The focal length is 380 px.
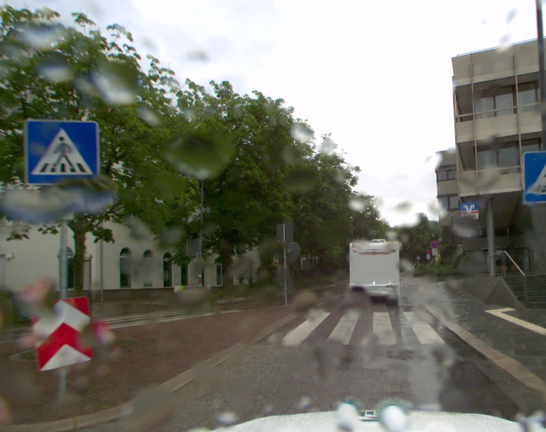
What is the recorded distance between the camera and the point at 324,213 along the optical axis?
32675mm

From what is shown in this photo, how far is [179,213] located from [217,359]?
1377cm

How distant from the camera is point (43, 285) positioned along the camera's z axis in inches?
979

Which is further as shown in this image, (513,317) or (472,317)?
(472,317)

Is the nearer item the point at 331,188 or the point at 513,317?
the point at 513,317

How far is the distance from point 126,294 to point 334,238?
1166 inches

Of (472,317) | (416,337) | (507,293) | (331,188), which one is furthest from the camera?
(331,188)

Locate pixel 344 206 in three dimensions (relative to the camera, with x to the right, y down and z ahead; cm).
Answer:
(604, -86, 3172)

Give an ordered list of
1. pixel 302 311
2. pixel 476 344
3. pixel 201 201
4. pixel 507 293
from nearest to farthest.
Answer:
1. pixel 476 344
2. pixel 507 293
3. pixel 302 311
4. pixel 201 201

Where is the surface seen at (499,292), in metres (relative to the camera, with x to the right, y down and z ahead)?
(7.54, 2.46, 11.20)

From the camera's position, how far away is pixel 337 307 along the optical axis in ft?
47.7

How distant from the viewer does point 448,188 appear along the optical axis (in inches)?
1623

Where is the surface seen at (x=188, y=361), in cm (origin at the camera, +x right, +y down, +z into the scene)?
(-137, 241, 664)

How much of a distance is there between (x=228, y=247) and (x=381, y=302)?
11134mm

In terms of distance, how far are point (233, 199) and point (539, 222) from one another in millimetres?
15410

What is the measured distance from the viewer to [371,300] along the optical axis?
15.6 m

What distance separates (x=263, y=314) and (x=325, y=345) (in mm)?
6203

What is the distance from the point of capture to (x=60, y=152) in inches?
209

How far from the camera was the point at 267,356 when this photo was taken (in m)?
6.82

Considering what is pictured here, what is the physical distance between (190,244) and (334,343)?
43.1 ft

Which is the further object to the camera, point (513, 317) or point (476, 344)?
point (513, 317)

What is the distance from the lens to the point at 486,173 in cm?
521

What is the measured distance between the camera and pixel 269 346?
24.4ft
